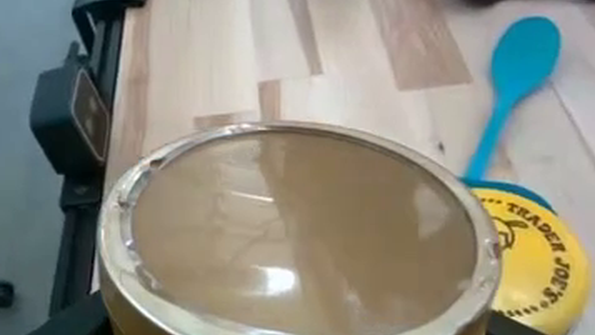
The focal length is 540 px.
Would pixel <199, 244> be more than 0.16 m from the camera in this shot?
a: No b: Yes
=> a
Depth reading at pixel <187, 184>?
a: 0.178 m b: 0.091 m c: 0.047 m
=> b
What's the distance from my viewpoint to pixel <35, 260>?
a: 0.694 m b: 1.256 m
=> b
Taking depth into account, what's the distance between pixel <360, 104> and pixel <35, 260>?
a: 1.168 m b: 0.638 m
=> a
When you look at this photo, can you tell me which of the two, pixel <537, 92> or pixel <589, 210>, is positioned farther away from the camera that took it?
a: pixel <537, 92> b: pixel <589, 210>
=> a
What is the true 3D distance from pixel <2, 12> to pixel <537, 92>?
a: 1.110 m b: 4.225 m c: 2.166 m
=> c
